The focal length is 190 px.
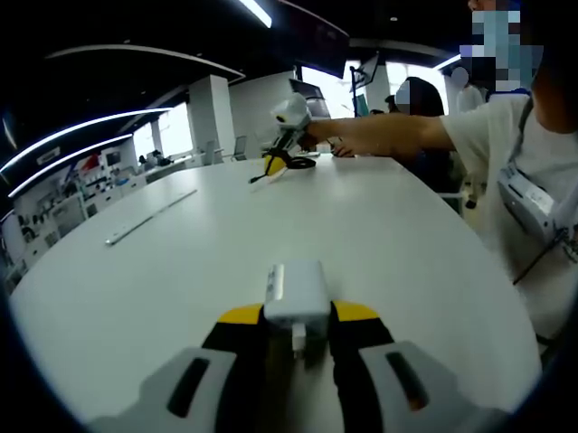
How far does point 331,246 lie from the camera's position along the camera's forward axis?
0.624ft

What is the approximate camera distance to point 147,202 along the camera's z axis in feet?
1.55

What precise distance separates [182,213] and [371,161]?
21.79 inches

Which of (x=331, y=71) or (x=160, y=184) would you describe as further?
(x=331, y=71)

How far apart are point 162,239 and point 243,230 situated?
0.458ft

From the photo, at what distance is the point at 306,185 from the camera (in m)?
0.39

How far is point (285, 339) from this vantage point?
10.4 centimetres

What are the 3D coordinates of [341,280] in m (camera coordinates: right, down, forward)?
(0.043, 0.052, 0.145)

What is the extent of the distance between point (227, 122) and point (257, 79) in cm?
155.3

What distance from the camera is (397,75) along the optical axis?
3.04 metres

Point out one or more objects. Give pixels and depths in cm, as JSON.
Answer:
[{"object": "charger adapter", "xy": [295, 293], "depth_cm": 9.5}]

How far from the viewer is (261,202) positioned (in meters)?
0.33

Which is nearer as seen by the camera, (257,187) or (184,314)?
(184,314)

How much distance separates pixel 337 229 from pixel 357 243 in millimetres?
37

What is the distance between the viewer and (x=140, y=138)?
4.96 meters

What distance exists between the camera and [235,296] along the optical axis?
14.3 centimetres

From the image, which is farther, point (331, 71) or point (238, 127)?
point (238, 127)

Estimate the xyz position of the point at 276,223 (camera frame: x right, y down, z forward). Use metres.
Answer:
(-0.017, 0.010, 0.251)
